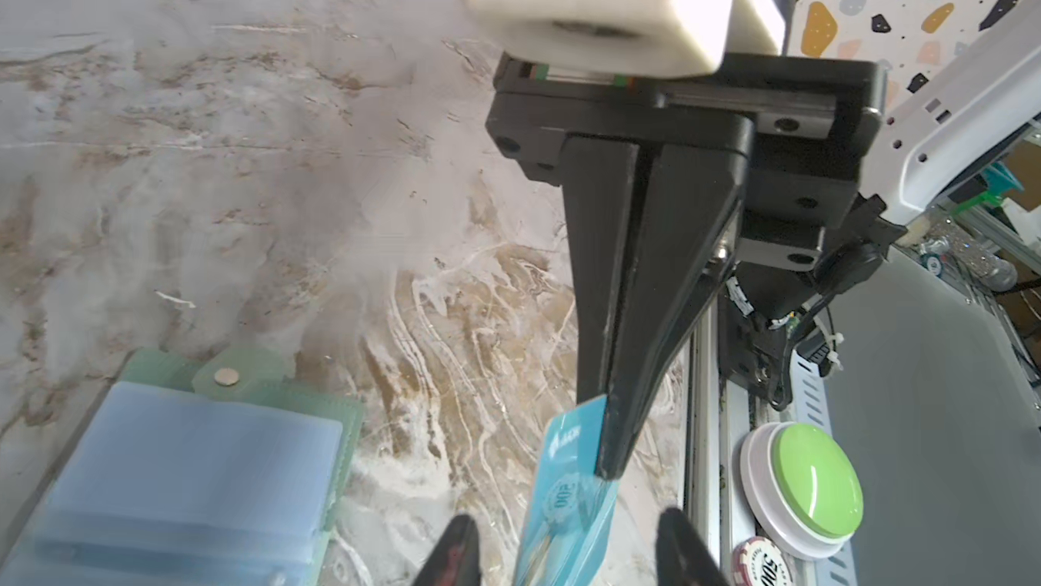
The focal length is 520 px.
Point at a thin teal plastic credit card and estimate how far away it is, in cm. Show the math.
Pixel: (573, 500)
Endpoints: (521, 535), (604, 554)
Apparent size = √((604 - 521)² + (554 - 535)²) = 85 px
True size ≈ 1.9 cm
Depth = focal length × true size / apparent size = 520 × 1.9 / 85 = 11.6 cm
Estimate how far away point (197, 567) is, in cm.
20.2
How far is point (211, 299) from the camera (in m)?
0.271
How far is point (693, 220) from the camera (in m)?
0.124
